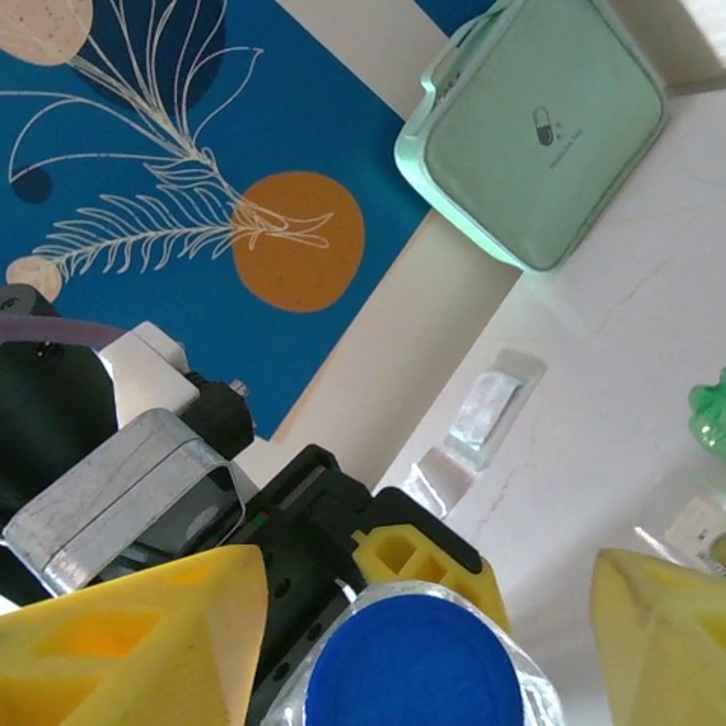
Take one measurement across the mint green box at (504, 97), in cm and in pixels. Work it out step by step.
Actual span ≈ 24.8 cm
Endpoints: (442, 51), (620, 184)
Span in the image = √((620 - 442)² + (184 - 51)²) = 222 px
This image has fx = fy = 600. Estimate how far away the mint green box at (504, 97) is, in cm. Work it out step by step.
Distance = focal length · actual span / span in the image = 600 · 24.8 / 222 = 67.0 cm
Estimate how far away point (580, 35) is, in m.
0.603
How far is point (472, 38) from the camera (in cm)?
59.9
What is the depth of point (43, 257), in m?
0.590
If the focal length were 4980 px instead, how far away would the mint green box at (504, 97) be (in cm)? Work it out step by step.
Distance = focal length · actual span / span in the image = 4980 · 24.8 / 222 = 556.3 cm
